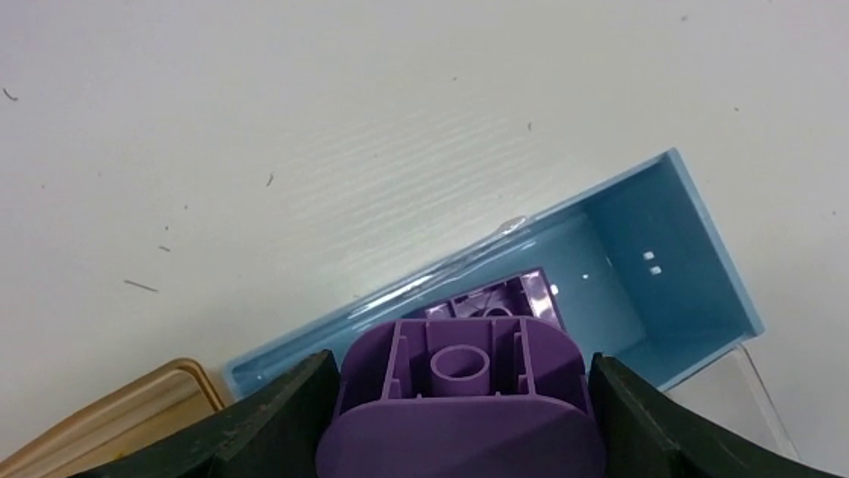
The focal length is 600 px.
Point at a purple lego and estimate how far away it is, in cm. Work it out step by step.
Location: (463, 424)
Opposite edges: (331, 426), (593, 418)
Span in the image = √((593 − 331)² + (426 − 418)²) = 262 px
Real span ≈ 5.2 cm
Depth = focal length × real span ÷ span in the image = 600 × 5.2 ÷ 262 = 11.9 cm
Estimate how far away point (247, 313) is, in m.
0.239
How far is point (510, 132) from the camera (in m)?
0.275
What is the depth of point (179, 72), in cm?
24.2
